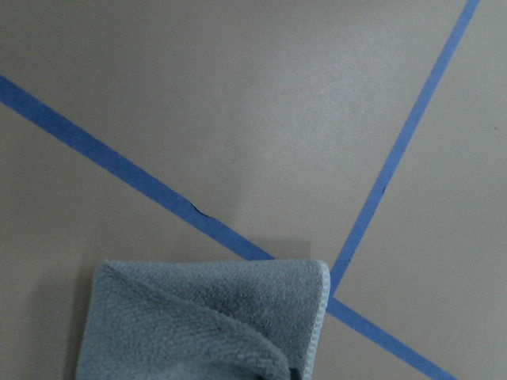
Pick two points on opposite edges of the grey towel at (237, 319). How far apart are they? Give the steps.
Actual size ≈ 12.4 cm
Endpoints: (87, 319), (322, 319)
Apparent size = 322 − 87 = 235 px
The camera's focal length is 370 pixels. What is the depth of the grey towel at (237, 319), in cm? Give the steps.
Depth = focal length × actual size ÷ apparent size = 370 × 12.4 ÷ 235 = 19.5 cm
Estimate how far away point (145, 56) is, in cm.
18.8
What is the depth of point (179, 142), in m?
0.195
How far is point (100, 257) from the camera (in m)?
0.180
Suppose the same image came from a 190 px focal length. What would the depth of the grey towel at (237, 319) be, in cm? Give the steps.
Depth = focal length × actual size ÷ apparent size = 190 × 12.4 ÷ 235 = 10.0 cm
